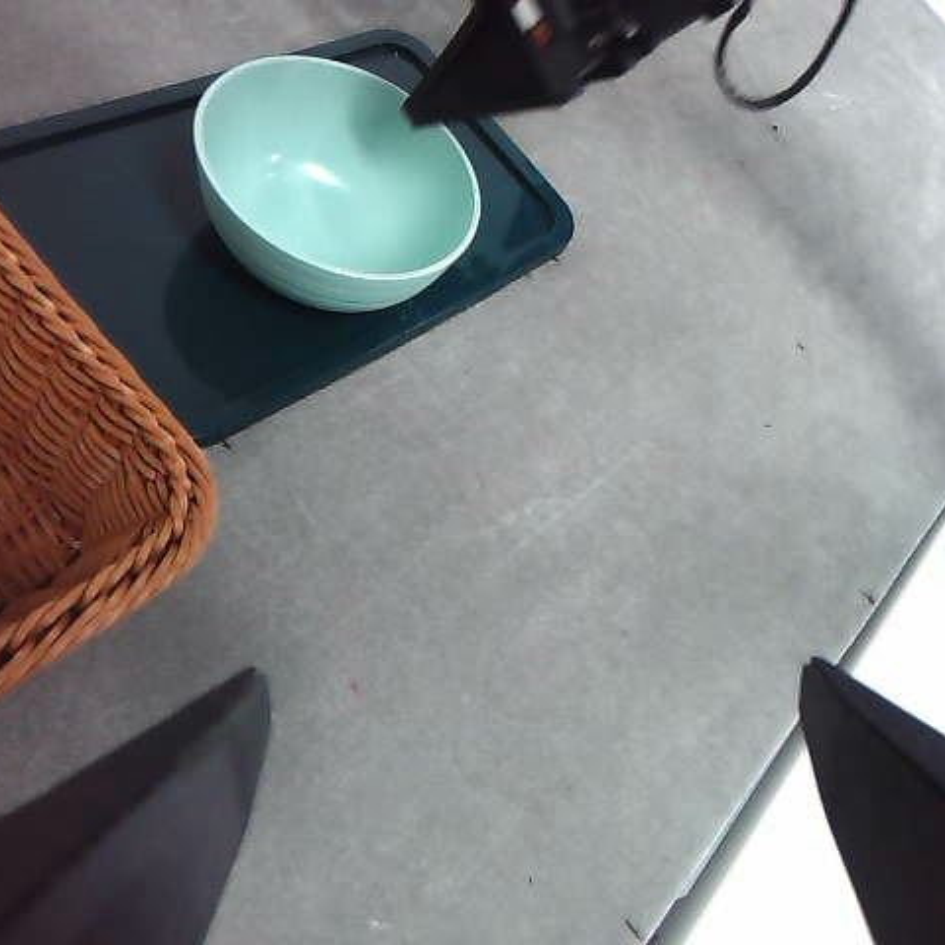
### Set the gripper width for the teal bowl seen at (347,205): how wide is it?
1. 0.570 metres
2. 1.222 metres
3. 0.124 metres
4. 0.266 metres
3

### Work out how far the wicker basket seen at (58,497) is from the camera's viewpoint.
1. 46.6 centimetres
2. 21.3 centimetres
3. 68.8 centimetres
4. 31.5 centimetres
4

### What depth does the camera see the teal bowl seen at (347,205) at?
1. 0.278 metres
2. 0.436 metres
2

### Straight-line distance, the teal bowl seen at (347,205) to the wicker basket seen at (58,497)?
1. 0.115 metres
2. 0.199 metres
2

